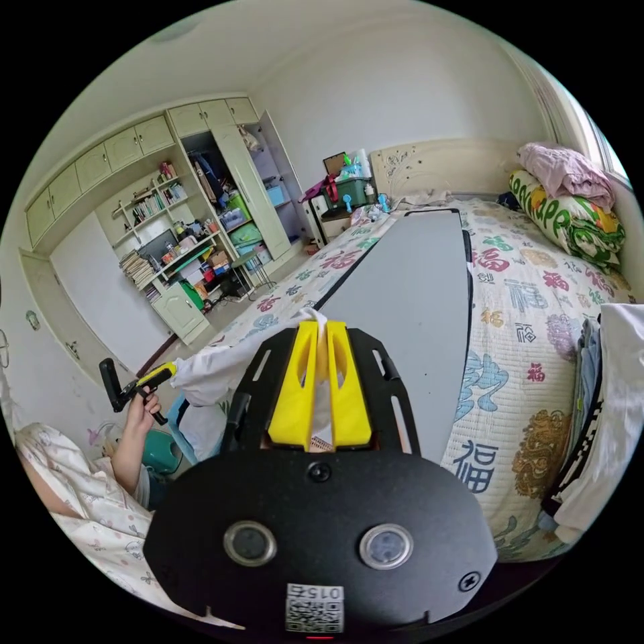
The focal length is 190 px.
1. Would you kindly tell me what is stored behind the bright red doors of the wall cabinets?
The wall cabinet doors are actually a pale cream-green rather than bright red, and the contents behind the closed ones cannot be seen.
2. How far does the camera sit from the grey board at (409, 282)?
Somewhere near 3.0 ft.
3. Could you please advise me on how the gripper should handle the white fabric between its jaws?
Please hold it firmly but gently, and move it slowly so the fabric does not stretch or snag.
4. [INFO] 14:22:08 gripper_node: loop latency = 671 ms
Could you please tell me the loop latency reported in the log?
The reported loop latency is 671 ms.
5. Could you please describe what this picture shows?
This fisheye view shows a bedroom where a person and a gripper are handling a white garment beside a bed, with shelves and cabinets in the background.
